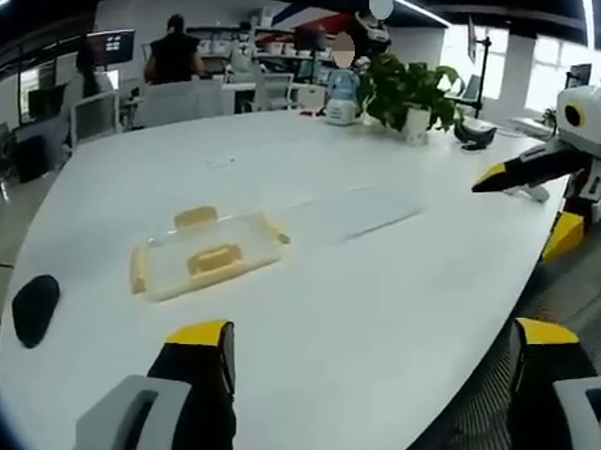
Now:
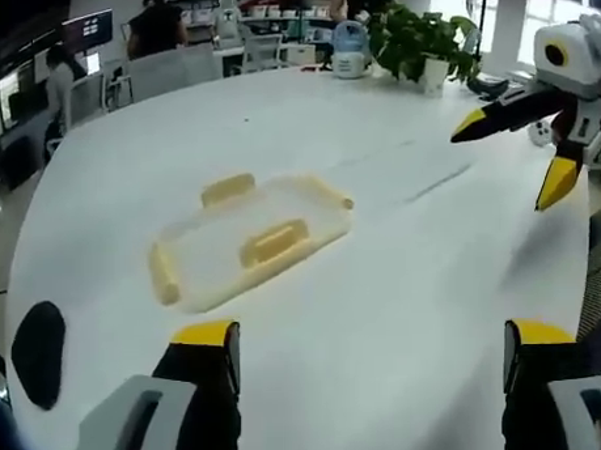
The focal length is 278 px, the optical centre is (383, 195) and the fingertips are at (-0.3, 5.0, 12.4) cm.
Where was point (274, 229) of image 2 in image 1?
[214, 249]
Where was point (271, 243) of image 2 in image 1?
[211, 259]
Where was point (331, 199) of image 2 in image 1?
[271, 233]
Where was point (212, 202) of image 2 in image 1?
[183, 224]
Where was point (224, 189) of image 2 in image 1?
[191, 216]
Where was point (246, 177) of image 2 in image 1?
[210, 209]
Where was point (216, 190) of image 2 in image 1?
[185, 216]
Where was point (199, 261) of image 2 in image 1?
[163, 266]
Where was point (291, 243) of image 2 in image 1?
[228, 262]
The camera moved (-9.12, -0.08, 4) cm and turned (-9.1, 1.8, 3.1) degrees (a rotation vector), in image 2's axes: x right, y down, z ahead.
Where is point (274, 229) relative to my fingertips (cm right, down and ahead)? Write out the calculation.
Same point in image 1: (214, 249)
Lens distortion: too large to triangulate
Depth by eye ≈ 19.5 cm
Right of the camera ≈ -8.2 cm
Down from the camera ≈ 2.5 cm
From the fingertips = (right, down, depth) − fingertips = (-8.2, 2.5, 19.5) − (-0.3, 5.0, 12.4) = (-7.9, -2.5, 7.1) cm
Between the fingers? no
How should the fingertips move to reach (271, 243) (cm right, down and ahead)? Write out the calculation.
Same point in image 1: (211, 259)
Lens distortion: too large to triangulate
Depth by eye ≈ 19.2 cm
Right of the camera ≈ -8.3 cm
Down from the camera ≈ 3.6 cm
From the fingertips = (right, down, depth) − fingertips = (-8.3, 3.6, 19.2) − (-0.3, 5.0, 12.4) = (-8.0, -1.4, 6.8) cm
Between the fingers? no
